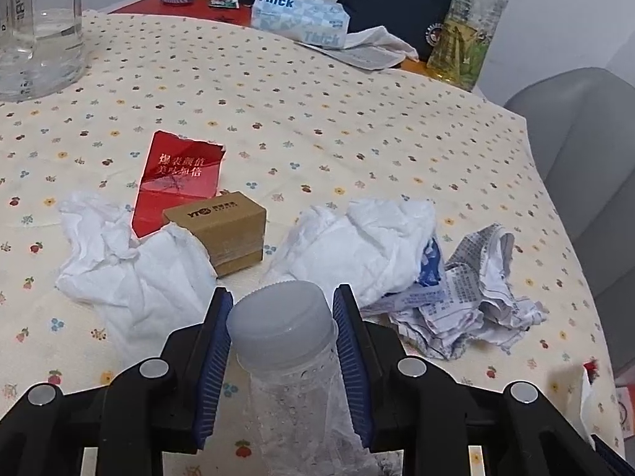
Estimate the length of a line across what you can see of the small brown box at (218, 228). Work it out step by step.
True size: about 3.9 cm
Endpoints: (210, 198), (230, 273)
Apparent size = sqrt((230 - 210)^2 + (273 - 198)^2) = 78 px
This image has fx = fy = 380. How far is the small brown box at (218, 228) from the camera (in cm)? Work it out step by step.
Distance from the camera = focal length * true size / apparent size = 380 * 3.9 / 78 = 19.0 cm
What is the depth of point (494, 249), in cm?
16.9
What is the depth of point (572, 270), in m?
0.257
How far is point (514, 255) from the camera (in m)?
0.254
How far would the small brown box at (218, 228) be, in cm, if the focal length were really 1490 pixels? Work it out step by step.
Distance from the camera = focal length * true size / apparent size = 1490 * 3.9 / 78 = 74.5 cm
